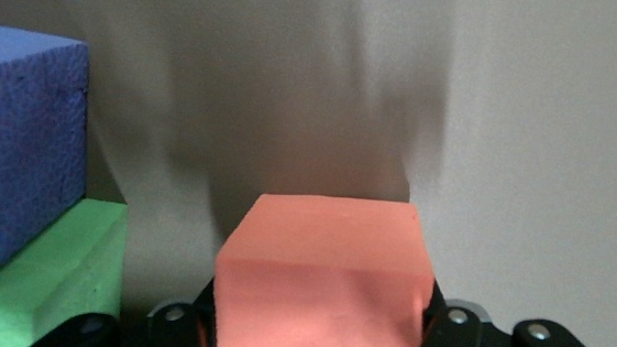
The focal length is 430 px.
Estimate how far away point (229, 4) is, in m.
0.145
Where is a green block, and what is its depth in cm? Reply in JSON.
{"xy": [67, 273], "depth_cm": 12.6}
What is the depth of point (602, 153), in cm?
17.8
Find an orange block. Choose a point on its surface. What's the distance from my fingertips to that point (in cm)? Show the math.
Where the fingertips would meet: at (328, 288), depth: about 16.4 cm
Orange block: at (323, 279), depth: about 11.7 cm
Ahead = object depth - fingertip depth = 11.7 - 16.4 = -4.7 cm
Right of the fingertips: about 0.2 cm
Down from the fingertips: about -2.0 cm
Distance = sqrt(ahead^2 + right^2 + down^2) = sqrt((-4.7)^2 + 0.2^2 + (-2.0)^2) = 5.1 cm
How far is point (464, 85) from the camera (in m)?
0.163
